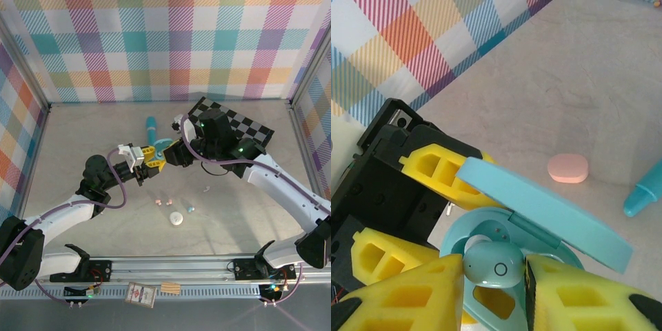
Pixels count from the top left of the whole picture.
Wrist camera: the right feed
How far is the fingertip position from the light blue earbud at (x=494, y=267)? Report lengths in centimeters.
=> 0.8 centimeters
